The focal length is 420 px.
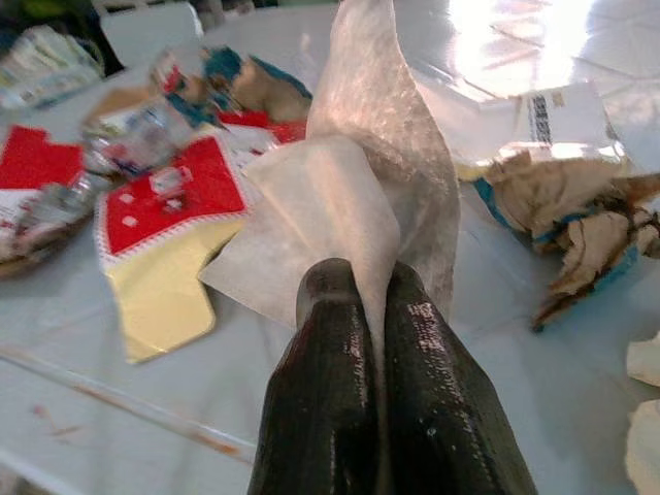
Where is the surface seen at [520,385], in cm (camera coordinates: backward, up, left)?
(-13.7, -4.5, -6.1)

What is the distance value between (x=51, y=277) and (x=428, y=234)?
212 millimetres

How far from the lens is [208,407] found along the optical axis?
0.155m

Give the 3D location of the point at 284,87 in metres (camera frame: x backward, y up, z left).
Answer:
(-0.291, 0.111, 0.034)

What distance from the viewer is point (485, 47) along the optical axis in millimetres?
430

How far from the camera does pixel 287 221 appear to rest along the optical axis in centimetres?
12.8

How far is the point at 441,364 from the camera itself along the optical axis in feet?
0.203

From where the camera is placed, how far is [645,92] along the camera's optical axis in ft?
0.976

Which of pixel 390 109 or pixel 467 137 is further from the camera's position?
pixel 467 137

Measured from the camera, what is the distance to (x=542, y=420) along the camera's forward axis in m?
0.128

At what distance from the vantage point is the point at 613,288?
160 millimetres

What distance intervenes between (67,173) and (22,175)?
2.7 cm

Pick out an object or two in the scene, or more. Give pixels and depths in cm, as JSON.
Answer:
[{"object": "red-and-yellow packet", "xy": [156, 222], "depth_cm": 21.5}]

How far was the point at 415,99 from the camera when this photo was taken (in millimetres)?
106

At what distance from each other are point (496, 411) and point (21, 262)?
0.263 m

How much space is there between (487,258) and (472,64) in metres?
0.288

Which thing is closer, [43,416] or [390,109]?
[390,109]

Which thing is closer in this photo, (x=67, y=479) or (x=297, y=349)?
(x=297, y=349)
